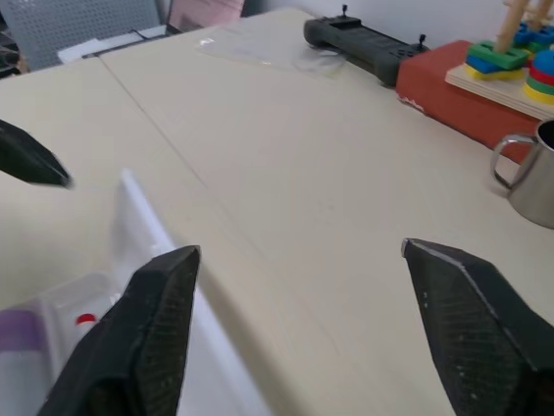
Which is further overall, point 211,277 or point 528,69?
point 528,69

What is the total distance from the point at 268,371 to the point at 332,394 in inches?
1.69

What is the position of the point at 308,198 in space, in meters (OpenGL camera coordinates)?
(0.030, 0.009, -0.378)

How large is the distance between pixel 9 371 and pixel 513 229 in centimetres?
41.0

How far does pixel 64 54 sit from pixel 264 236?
42.55 inches

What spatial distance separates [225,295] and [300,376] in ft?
0.27

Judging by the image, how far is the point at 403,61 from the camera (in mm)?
517

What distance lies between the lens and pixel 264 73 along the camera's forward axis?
597 mm

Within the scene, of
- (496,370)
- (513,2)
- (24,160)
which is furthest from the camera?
(513,2)

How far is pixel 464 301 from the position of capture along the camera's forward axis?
0.244 feet

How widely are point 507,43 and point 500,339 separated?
17.73 inches

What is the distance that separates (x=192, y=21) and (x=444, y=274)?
110.7 cm

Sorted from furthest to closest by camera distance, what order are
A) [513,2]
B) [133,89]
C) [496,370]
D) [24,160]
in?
1. [133,89]
2. [513,2]
3. [24,160]
4. [496,370]

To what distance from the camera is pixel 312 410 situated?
0.23m

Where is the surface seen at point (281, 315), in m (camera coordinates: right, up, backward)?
(0.003, -0.078, -0.281)

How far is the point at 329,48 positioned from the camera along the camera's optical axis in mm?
651

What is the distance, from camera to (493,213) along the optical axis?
36.9cm

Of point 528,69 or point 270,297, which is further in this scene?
point 528,69

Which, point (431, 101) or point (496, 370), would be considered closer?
point (496, 370)

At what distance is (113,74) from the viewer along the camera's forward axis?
0.60 meters

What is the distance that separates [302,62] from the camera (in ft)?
2.04

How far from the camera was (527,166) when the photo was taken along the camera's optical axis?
35.9 centimetres

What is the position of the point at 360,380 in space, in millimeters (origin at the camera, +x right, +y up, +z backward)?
(53, -110, -246)
